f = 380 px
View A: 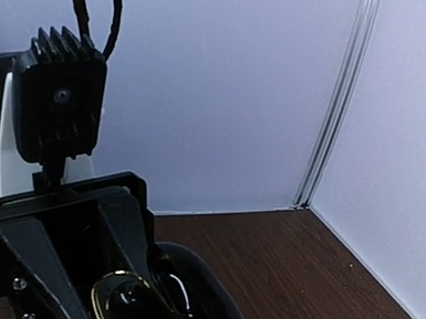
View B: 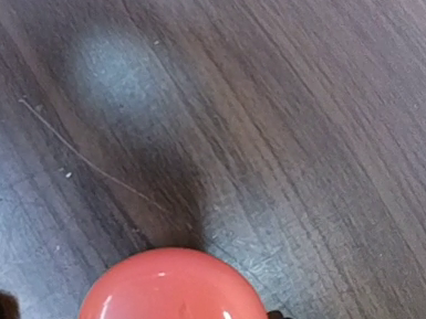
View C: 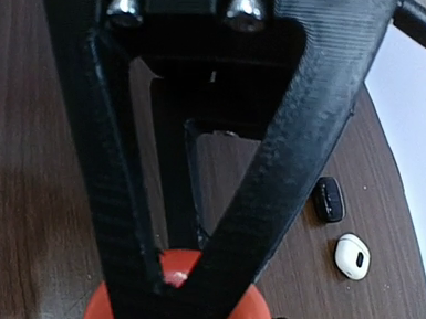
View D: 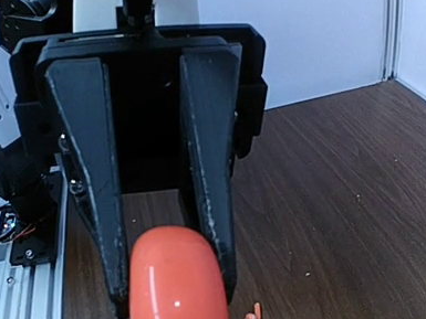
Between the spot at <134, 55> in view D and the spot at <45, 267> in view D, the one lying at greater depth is the spot at <45, 267> in view D.
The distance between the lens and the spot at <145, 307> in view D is 7 centimeters.
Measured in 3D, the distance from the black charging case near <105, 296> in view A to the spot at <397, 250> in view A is 70 centimeters.
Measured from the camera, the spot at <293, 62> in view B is 12 centimeters away.
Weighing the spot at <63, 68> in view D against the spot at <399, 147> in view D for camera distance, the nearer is the spot at <63, 68> in view D.
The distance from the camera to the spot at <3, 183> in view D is 43 centimeters.
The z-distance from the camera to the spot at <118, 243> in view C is 6 centimeters.
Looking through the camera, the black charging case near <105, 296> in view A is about 11 centimeters away.
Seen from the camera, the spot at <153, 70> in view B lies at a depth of 12 centimeters.
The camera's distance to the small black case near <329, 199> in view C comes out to 40 centimeters.
